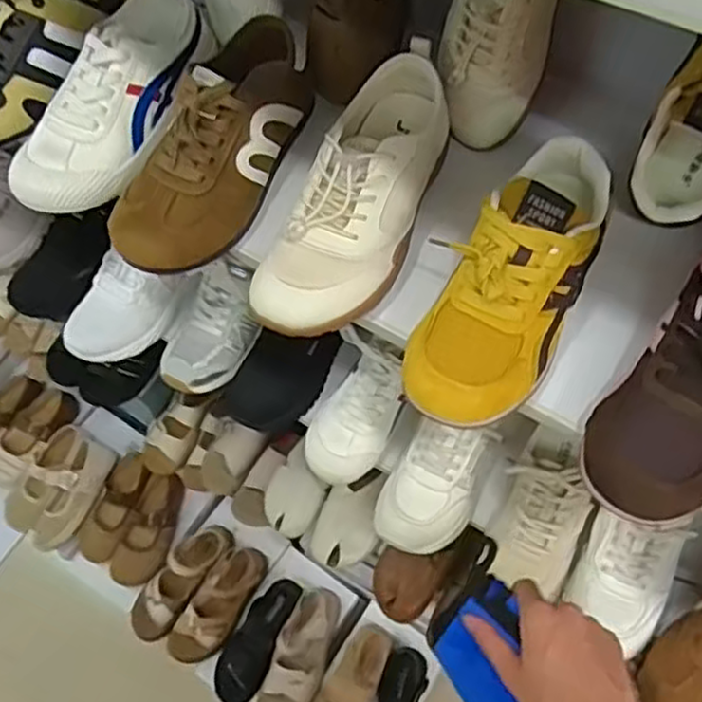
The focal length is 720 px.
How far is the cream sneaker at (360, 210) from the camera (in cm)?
55.6
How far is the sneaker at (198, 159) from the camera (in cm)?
58.5
